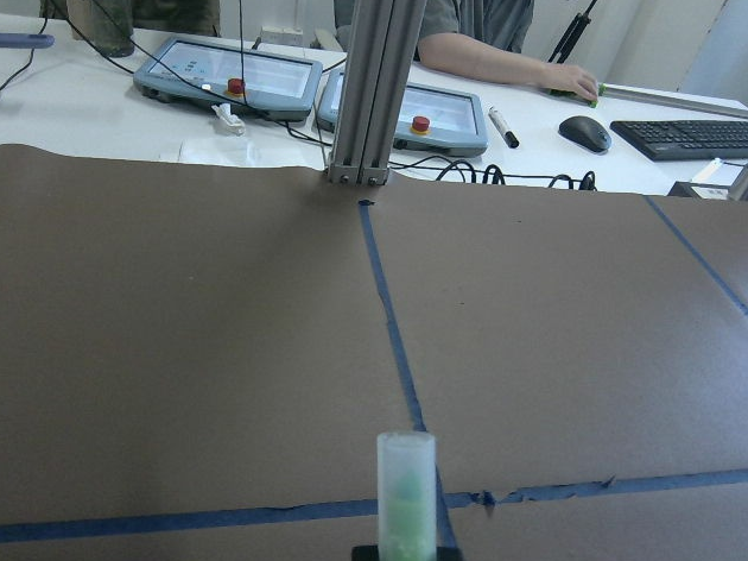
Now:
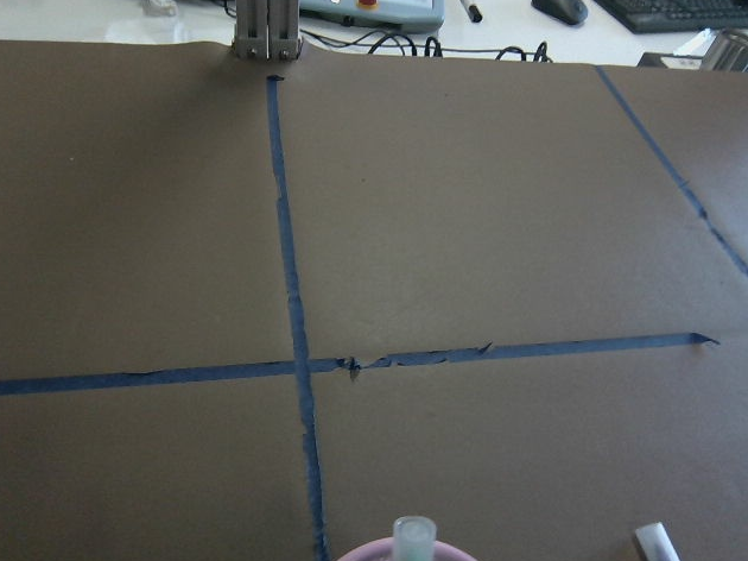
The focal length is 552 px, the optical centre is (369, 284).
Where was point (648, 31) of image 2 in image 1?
[667, 159]
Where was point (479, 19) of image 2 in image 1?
[516, 145]
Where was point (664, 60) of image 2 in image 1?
[694, 189]
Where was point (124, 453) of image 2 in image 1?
out of view
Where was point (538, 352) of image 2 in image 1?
[657, 486]
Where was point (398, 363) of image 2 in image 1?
[529, 497]
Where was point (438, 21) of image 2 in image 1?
[484, 147]
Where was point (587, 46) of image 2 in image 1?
[618, 174]
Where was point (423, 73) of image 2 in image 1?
[495, 200]
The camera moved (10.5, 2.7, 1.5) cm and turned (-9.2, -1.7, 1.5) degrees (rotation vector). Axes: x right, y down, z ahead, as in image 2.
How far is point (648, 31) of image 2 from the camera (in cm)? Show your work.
In image 1: (667, 159)
Lens distortion: small
Without the rotation = (667, 159) rotated by (9.2, 1.7, -1.5) degrees = (700, 50)
Shift in x = 700 - 648 = 52 px
Pixels from centre = 700 - 369 = 331 px
Depth = (focal length * move right - pixels from centre * move ahead) / shift = (552 * 10.5 - 331 * 1.5) / 52 = (5796 - 496.5) / 52 = 5299.5 / 52 = 101.9 cm
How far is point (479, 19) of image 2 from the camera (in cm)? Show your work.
In image 1: (516, 145)
Lens distortion: small
Without the rotation = (516, 145) rotated by (9.2, 1.7, -1.5) degrees = (538, 40)
Shift in x = 538 - 479 = 59 px
Pixels from centre = 538 - 369 = 169 px
Depth = (focal length * move right - pixels from centre * move ahead) / shift = (552 * 10.5 - 169 * 1.5) / 59 = (5796 - 253.5) / 59 = 5542.5 / 59 = 93.9 cm
